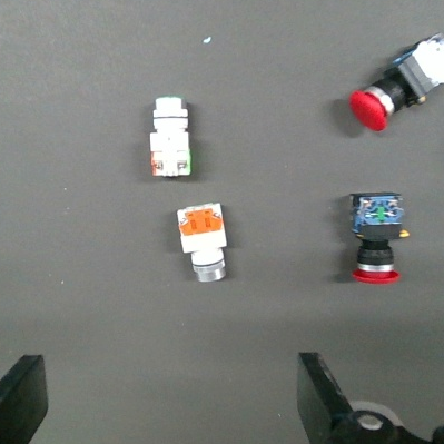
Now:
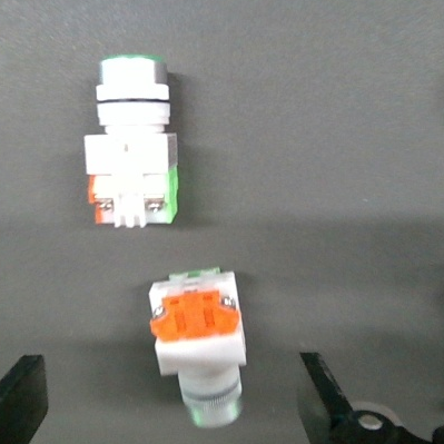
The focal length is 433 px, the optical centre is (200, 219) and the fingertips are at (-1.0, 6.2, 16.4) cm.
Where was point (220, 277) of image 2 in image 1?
[213, 205]
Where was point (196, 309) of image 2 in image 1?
[201, 218]
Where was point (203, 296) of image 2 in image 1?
[204, 211]
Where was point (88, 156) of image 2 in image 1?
[151, 142]
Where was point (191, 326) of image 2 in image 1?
[198, 227]
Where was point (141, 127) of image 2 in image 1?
[176, 129]
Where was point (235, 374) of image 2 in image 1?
[221, 255]
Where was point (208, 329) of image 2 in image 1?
[207, 228]
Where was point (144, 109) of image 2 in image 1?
[176, 121]
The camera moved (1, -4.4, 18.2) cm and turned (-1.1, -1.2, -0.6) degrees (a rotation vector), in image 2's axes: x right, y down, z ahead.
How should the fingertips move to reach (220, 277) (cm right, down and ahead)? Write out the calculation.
Match in image 1: (213, 205)
Lens distortion: small
Corrected for the turn = (213, 205) rotated by (1.1, 1.2, 0.6) degrees = (222, 197)
Disparity in y = 197 - 277 = -80 px
Pixels from centre = 197 - 219 = -22 px
Depth = (focal length × move down - pixels from centre × move ahead) / disparity = (433 × (-4.4) - (-22) × 18.2) / (-80) = (-1905.2 - (-400.4)) / (-80) = -1504.8 / (-80) = 18.8 cm
Right of the camera = (x - centre x) × depth / focal length = (220 - 200) × 18.8 / 433 = 0.9 cm
Down from the camera = (y - centre y) × depth / focal length = (277 - 219) × 18.8 / 433 = 2.5 cm
From the fingertips = (right, down, depth) - fingertips = (0.9, 2.5, 18.8) - (-1.0, 6.2, 16.4) = (1.9, -3.7, 2.4) cm
Would the fingertips close on that exact spot? no
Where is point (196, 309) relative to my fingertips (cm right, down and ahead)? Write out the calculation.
Match in image 1: (201, 218)
Lens distortion: small
Corrected for the turn = (201, 218) rotated by (1.1, 1.2, 0.6) degrees = (210, 210)
Disparity in y = 210 - 309 = -99 px
Pixels from centre = 210 - 219 = -9 px
Depth = (focal length × move down - pixels from centre × move ahead) / disparity = (433 × (-4.4) - (-9) × 18.2) / (-99) = (-1905.2 - (-163.8)) / (-99) = -1741.4 / (-99) = 17.6 cm
Right of the camera = (x - centre x) × depth / focal length = (196 - 200) × 17.6 / 433 = -0.2 cm
Down from the camera = (y - centre y) × depth / focal length = (309 - 219) × 17.6 / 433 = 3.7 cm
From the fingertips = (right, down, depth) - fingertips = (-0.2, 3.7, 17.6) - (-1.0, 6.2, 16.4) = (0.8, -2.5, 1.2) cm
Would the fingertips close on that exact spot? no
